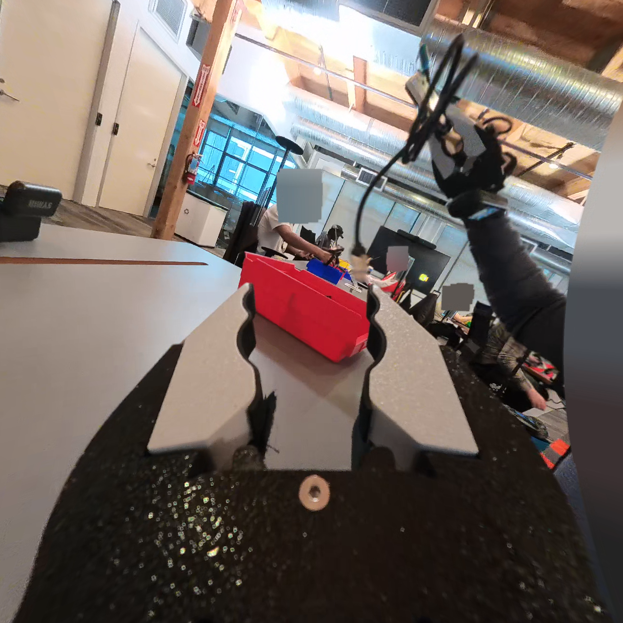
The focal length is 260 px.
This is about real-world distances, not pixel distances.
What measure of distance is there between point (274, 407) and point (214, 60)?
162.90 inches

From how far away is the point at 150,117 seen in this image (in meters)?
3.99

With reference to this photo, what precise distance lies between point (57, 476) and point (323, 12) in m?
3.29

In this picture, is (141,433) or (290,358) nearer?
(141,433)

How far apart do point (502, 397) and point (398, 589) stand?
111.40 inches

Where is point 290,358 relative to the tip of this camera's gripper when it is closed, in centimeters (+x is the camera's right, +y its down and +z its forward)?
(-3.5, 9.1, 27.4)

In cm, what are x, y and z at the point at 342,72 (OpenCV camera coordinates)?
(46.3, -357.3, 390.8)

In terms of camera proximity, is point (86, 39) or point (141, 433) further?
point (86, 39)

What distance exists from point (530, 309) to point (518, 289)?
44mm

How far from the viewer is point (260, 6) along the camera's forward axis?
281.0cm

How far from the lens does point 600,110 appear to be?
199.9cm

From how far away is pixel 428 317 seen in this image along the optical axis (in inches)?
175.26

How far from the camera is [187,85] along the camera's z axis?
4.41m

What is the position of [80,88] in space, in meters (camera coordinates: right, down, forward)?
(-2.741, -2.656, 3.108)

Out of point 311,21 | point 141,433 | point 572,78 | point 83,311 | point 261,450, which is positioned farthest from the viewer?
point 311,21

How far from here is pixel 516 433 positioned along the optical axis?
64 mm

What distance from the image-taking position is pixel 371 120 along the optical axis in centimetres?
430.2

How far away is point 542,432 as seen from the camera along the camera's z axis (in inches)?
83.42

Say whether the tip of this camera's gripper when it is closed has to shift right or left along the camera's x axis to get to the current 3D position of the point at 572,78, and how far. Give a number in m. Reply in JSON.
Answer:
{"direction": "right", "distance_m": 1.968}

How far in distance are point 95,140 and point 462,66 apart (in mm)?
4276

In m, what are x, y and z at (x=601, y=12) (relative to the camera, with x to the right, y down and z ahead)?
(2.298, -2.372, 2.074)

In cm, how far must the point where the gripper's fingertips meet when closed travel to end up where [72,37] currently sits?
478.3

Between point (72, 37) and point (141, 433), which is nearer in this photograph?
point (141, 433)

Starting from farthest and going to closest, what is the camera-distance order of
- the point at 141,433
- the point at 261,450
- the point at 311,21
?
the point at 311,21, the point at 261,450, the point at 141,433

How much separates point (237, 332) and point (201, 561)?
6.4 centimetres

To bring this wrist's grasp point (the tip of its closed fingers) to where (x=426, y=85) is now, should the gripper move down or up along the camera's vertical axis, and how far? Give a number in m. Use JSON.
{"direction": "up", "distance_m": 0.317}

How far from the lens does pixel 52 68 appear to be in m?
2.82
